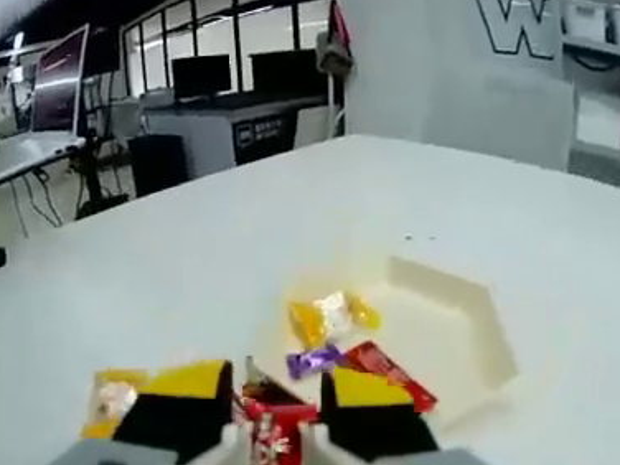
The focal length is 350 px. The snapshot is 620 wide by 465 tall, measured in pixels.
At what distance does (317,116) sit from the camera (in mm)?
2531

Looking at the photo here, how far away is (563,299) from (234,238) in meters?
0.437

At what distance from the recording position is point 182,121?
7.681 ft

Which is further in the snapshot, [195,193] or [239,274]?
[195,193]

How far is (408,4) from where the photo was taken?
6.707 ft

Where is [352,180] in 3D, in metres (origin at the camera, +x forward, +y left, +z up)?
(0.697, -0.087, 0.105)

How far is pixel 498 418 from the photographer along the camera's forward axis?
20.7 cm

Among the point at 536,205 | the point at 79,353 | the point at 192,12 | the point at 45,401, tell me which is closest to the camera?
the point at 45,401

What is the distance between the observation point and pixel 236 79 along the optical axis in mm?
4091

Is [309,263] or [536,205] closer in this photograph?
[309,263]

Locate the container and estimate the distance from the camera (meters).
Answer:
(454, 317), 0.306 meters

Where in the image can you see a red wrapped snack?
(272, 439)

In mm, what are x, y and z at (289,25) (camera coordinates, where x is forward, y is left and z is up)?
(3387, 184, 2314)

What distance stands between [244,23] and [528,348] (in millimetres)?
4457

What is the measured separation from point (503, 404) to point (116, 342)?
344mm

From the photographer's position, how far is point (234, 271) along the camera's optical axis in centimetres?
40.2

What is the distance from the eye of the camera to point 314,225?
1.680 ft

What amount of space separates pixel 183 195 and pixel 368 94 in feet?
7.293

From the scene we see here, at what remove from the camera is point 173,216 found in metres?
0.550

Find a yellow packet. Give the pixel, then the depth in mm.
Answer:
(328, 319), 289 mm
